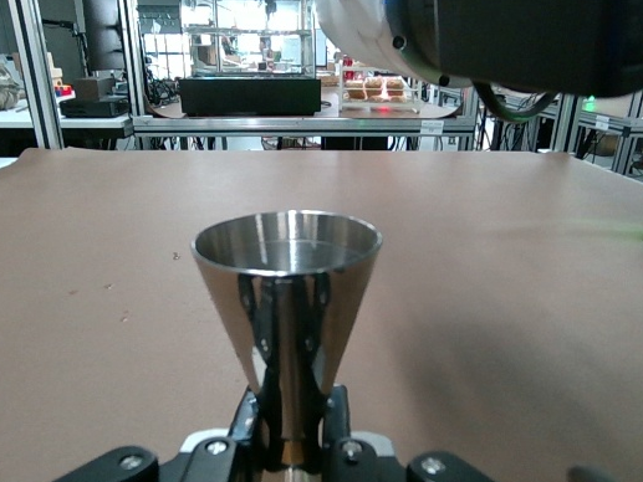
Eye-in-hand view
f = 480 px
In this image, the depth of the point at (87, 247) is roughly 55.4cm.
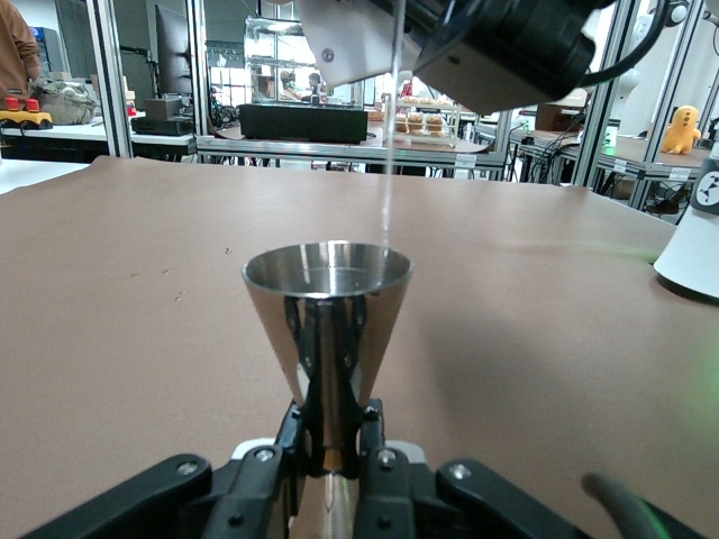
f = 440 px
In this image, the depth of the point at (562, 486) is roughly 23.8cm.
